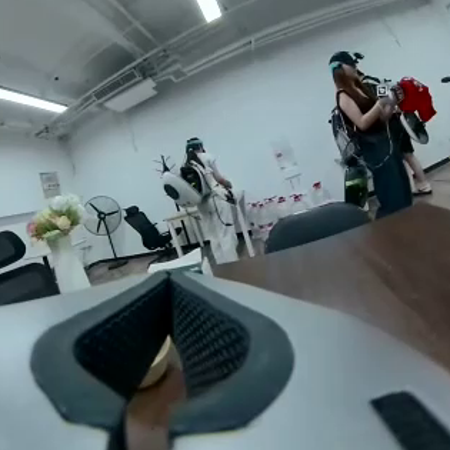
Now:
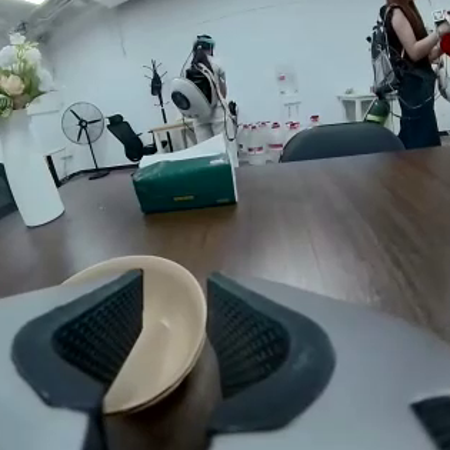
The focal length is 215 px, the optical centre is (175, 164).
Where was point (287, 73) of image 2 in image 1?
[283, 149]
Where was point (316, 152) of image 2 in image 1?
[291, 240]
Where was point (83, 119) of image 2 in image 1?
[102, 211]
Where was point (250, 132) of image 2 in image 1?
[259, 209]
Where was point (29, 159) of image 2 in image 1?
[73, 271]
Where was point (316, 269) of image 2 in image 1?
hidden
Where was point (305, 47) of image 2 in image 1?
[294, 123]
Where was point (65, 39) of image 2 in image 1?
[83, 139]
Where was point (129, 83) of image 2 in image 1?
[142, 176]
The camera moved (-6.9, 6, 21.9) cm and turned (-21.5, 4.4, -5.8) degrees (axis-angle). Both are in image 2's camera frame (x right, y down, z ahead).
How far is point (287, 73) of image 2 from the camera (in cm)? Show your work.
In image 1: (283, 149)
Lens distortion: too large to triangulate
Depth: about 240.4 cm
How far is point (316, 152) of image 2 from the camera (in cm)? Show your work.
In image 1: (291, 240)
Lens distortion: too large to triangulate
Depth: about 56.9 cm
